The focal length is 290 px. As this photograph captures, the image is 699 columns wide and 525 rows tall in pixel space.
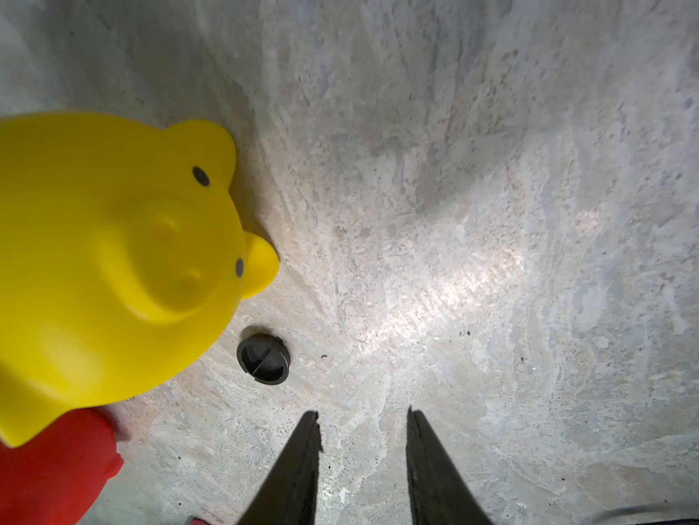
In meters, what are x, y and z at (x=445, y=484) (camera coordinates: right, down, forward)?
(0.022, 0.047, 0.066)

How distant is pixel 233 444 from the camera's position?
10.33 inches

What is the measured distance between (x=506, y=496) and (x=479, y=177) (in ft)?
0.706

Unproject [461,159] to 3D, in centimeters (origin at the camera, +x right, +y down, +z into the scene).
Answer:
(4.9, -4.2, 12.6)

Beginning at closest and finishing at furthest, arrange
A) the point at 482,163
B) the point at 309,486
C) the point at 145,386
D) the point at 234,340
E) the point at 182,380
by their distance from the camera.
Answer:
1. the point at 309,486
2. the point at 145,386
3. the point at 482,163
4. the point at 234,340
5. the point at 182,380

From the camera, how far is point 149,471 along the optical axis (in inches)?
12.52

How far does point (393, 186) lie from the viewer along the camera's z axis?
5.43 inches

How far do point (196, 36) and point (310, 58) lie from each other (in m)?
0.057

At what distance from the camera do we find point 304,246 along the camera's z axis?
16.3 centimetres

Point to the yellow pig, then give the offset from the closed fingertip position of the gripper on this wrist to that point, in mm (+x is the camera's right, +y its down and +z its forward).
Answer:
[65, 254], offset (-80, -52, -14)

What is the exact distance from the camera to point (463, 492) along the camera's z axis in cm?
6.4

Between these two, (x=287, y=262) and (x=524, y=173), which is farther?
(x=287, y=262)

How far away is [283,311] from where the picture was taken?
0.614 feet

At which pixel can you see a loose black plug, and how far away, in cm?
[264, 358], 20.1 cm

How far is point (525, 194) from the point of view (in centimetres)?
12.6

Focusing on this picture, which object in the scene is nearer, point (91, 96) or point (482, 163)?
point (482, 163)

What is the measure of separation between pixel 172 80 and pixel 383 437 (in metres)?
0.240

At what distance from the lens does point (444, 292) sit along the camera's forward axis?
0.503 feet

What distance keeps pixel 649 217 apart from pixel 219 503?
406mm
